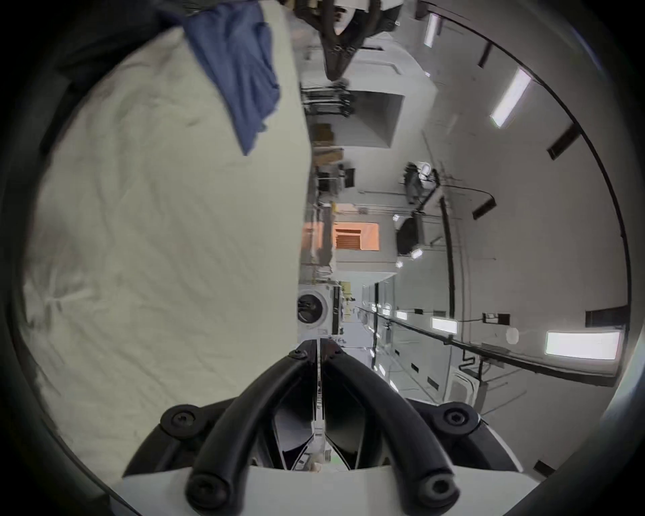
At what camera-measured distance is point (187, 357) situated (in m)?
0.24

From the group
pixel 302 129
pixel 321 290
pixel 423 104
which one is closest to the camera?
pixel 302 129

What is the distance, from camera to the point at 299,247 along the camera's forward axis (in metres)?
1.09

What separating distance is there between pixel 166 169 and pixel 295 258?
819 mm

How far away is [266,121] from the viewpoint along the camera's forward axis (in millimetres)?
480

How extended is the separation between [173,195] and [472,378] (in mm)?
4376

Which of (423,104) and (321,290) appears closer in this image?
(321,290)

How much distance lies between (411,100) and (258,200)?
4.99 meters

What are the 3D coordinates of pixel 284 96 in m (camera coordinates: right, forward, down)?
(-0.154, 0.578, -0.653)

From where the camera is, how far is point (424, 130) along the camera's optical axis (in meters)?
3.97

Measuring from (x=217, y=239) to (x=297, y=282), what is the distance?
0.77m

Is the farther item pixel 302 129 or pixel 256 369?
pixel 302 129

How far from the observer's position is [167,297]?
214 mm

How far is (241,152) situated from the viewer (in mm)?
383

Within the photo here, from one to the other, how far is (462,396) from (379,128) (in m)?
6.94

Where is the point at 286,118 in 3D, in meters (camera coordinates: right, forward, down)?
(-0.152, 0.641, -0.578)

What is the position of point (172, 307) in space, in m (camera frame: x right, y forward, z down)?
(-0.225, 0.222, 0.074)

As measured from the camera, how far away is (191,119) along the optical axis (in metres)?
0.21

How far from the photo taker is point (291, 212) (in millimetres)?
859

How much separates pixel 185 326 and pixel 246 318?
225mm

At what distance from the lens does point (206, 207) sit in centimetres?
29.7

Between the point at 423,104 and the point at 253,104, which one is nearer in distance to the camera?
the point at 253,104

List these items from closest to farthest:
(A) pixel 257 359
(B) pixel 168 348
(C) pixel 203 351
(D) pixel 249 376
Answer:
(B) pixel 168 348
(C) pixel 203 351
(D) pixel 249 376
(A) pixel 257 359
